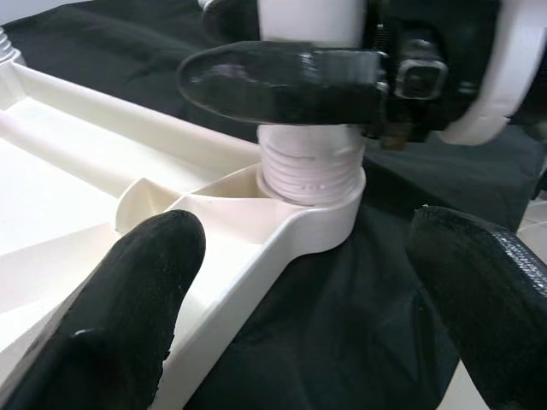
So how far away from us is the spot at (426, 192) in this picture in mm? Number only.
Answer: 239
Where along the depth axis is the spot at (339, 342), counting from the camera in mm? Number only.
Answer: 177
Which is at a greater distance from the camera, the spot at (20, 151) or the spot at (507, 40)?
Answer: spot at (20, 151)
